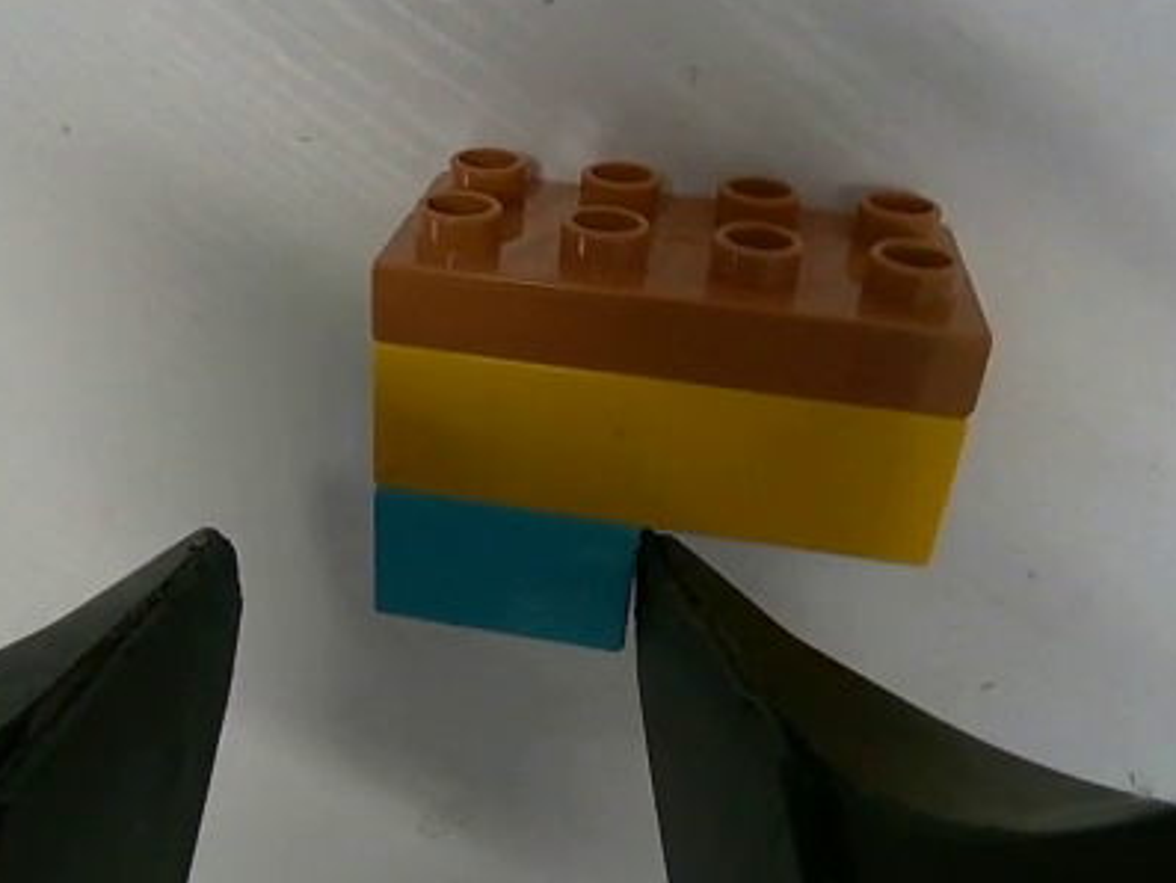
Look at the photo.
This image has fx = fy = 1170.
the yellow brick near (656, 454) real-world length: 0.062 m
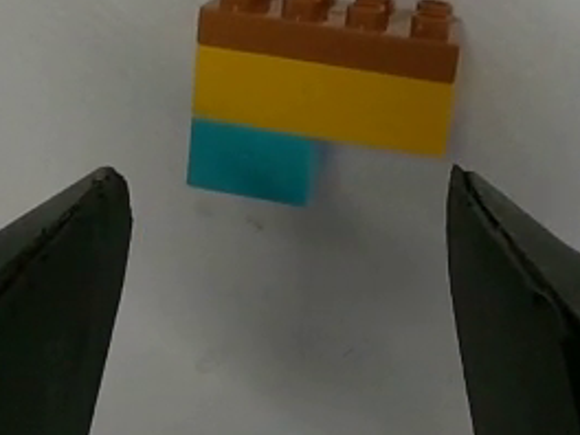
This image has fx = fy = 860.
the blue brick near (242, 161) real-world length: 0.032 m
